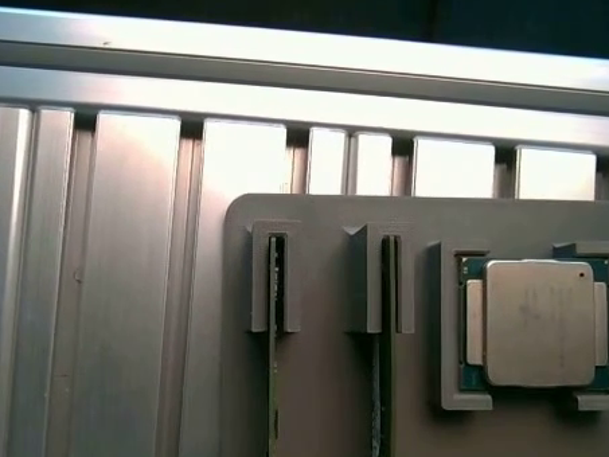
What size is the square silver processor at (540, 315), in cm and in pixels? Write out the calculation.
Physical size: about 4.2 cm
Opposite edges: (540, 261), (540, 387)
Size in the image = 387 - 261 = 126 px
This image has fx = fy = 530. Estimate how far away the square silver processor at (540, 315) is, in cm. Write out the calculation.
Depth = focal length * physical size / size in the image = 530 * 4.2 / 126 = 17.7 cm
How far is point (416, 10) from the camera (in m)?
1.088
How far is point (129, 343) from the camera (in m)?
0.194
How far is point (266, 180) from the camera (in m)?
0.198
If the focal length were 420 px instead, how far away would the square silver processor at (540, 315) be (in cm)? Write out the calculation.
Depth = focal length * physical size / size in the image = 420 * 4.2 / 126 = 14.0 cm
